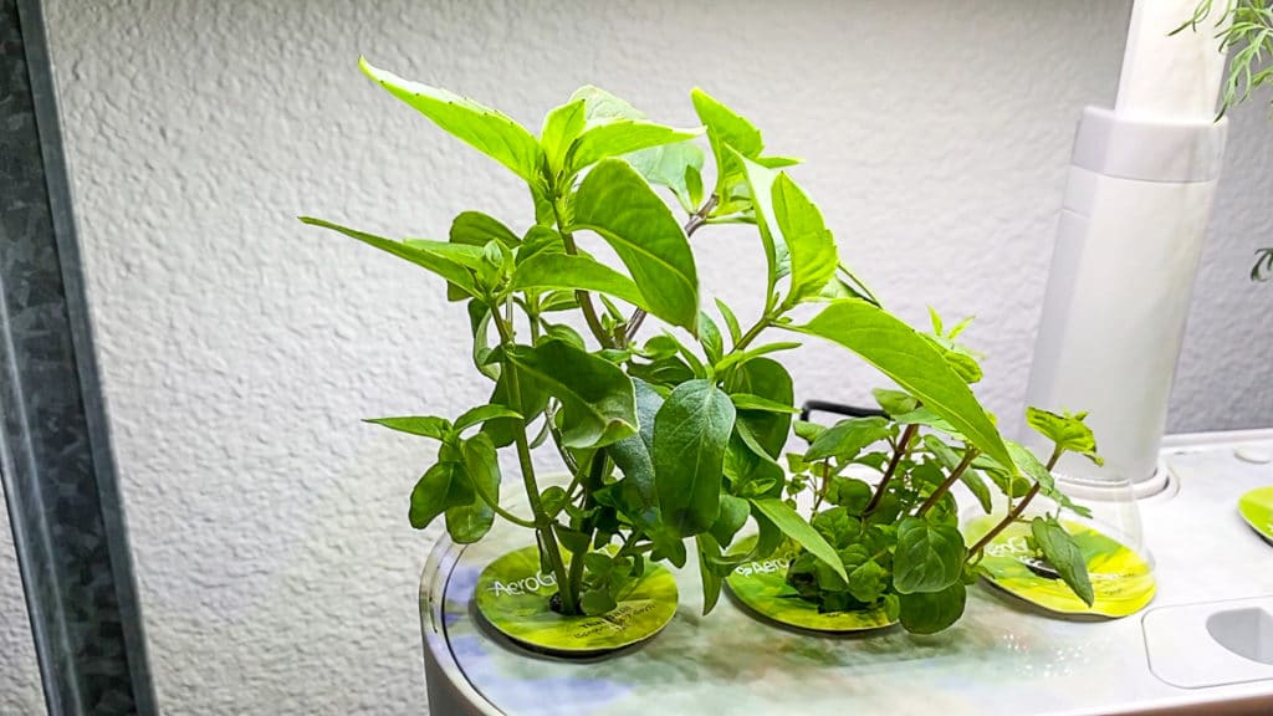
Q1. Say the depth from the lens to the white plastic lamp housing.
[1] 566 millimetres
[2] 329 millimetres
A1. [1] 566 millimetres

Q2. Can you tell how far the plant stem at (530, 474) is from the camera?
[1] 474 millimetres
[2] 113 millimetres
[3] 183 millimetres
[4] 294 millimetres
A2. [1] 474 millimetres

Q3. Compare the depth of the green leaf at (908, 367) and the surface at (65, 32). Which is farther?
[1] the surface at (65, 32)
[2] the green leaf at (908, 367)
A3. [1] the surface at (65, 32)

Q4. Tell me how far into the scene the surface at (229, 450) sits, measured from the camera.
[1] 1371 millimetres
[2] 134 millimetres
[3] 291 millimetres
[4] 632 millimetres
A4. [4] 632 millimetres

